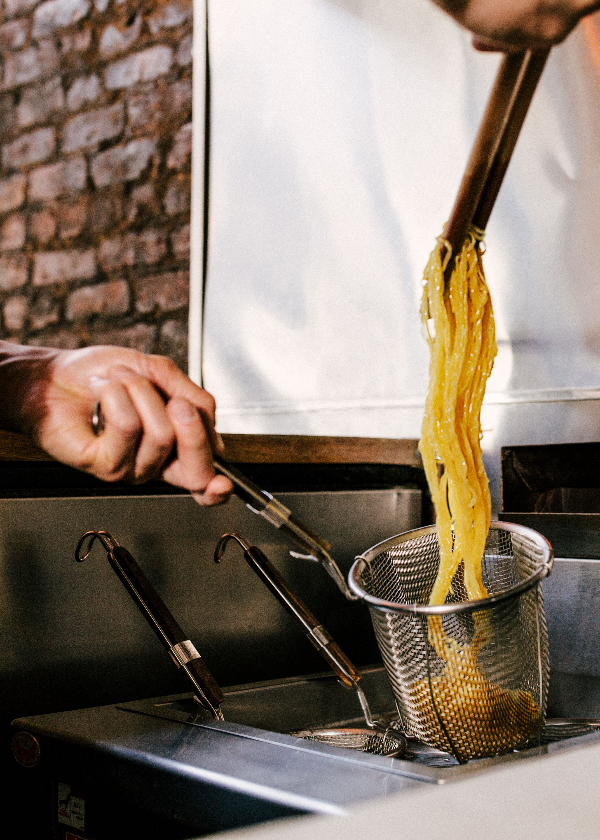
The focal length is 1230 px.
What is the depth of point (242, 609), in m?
1.02
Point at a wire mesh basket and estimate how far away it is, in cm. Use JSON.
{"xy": [463, 639], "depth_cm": 83.2}
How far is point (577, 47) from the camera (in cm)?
111.6
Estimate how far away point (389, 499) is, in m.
1.14
